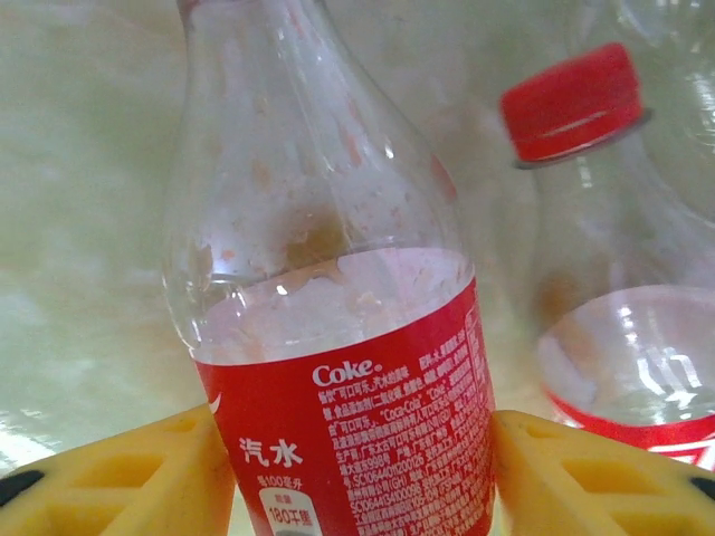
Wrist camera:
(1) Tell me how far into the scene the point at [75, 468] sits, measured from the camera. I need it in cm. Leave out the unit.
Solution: 6.9
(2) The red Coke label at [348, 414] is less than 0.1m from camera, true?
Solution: yes
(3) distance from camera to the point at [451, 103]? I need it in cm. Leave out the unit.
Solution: 13.1
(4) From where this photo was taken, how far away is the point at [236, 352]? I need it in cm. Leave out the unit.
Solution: 7.2
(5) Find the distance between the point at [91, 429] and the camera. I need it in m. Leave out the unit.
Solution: 0.112
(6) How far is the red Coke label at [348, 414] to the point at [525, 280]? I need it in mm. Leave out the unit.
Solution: 101
